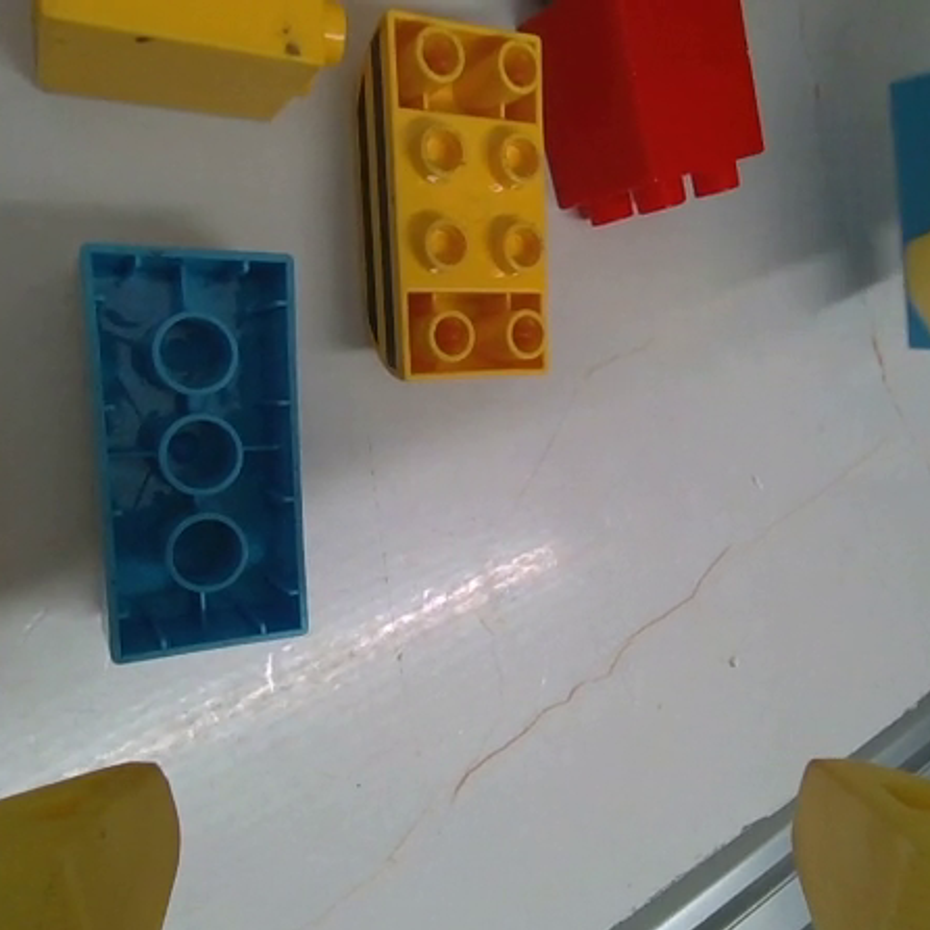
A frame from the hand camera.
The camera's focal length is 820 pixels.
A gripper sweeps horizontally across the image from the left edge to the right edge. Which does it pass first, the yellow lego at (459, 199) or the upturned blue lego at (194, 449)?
the upturned blue lego

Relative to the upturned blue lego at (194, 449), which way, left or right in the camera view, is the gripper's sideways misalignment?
right

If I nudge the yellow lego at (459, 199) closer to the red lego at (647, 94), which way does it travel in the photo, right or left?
right

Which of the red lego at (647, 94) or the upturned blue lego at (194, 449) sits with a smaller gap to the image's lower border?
the upturned blue lego

